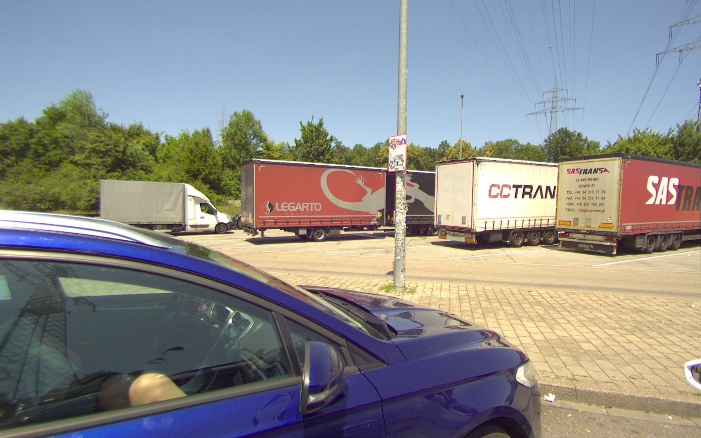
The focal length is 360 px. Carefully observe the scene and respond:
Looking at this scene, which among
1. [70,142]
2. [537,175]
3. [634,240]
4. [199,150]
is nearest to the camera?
[634,240]

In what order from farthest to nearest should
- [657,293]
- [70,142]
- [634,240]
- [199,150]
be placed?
[70,142] → [199,150] → [634,240] → [657,293]

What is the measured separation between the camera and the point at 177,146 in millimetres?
41390

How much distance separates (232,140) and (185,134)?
7.73m

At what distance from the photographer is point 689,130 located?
1411 inches

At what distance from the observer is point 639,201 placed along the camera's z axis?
50.0 ft

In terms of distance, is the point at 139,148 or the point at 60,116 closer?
the point at 139,148

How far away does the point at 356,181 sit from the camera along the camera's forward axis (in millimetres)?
20140

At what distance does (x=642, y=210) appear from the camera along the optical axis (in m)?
15.4

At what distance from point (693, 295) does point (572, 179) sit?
1046 centimetres

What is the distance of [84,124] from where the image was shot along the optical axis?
42.1 meters

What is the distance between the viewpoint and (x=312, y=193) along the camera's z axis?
1885 centimetres

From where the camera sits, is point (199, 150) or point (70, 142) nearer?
point (199, 150)

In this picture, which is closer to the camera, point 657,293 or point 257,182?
point 657,293

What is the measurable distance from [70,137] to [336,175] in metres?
41.5

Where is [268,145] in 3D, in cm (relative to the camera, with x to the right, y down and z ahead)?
(-999, -866, 4241)

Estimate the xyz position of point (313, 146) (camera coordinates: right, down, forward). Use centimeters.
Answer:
(-474, -875, 4338)

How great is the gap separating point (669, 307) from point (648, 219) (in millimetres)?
12767

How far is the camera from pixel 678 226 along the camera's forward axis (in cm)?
1742

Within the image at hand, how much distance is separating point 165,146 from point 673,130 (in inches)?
2221

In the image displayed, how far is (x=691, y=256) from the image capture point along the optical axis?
1401cm

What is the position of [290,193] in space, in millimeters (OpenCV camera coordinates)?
(-3205, -1362, 18251)

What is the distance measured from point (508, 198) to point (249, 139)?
3174cm
